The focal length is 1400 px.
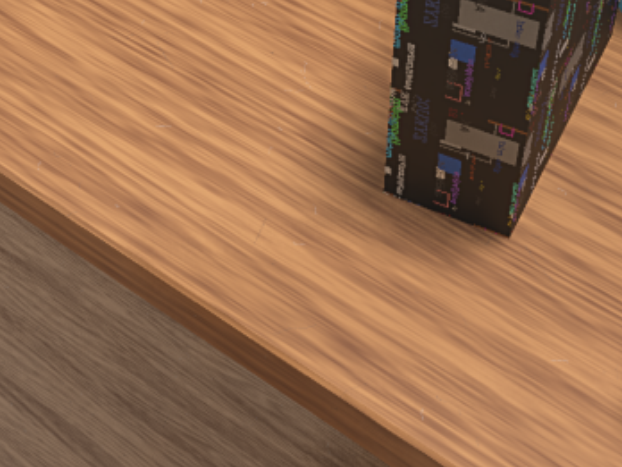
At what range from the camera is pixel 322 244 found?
62.6 cm

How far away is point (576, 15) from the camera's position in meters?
0.586

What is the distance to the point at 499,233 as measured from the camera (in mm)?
628

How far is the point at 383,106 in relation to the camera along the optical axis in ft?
2.229
